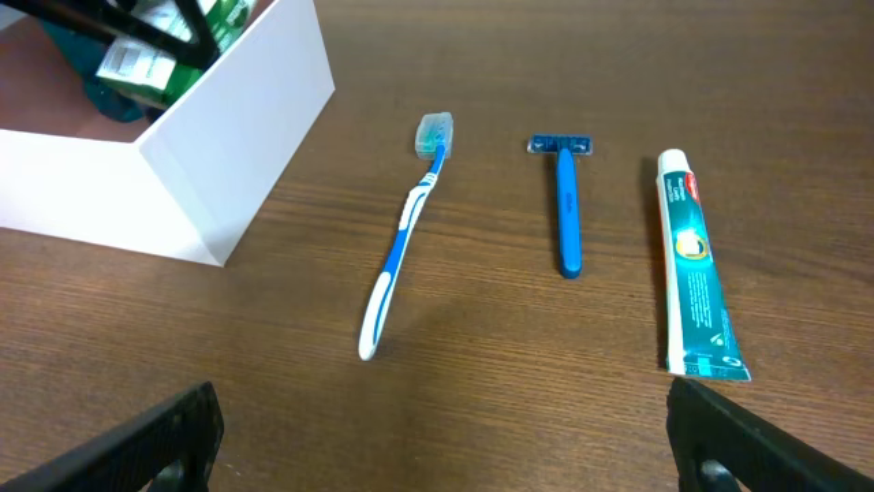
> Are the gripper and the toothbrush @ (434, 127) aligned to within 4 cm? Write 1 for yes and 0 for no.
1
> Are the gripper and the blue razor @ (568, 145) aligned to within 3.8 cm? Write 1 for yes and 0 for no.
0
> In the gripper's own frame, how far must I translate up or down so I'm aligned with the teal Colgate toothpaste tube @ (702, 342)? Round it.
6 cm down.
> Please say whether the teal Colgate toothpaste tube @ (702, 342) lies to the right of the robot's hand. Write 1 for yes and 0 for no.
1
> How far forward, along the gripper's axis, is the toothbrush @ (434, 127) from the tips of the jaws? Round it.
25 cm.
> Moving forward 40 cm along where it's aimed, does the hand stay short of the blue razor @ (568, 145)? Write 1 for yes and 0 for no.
0
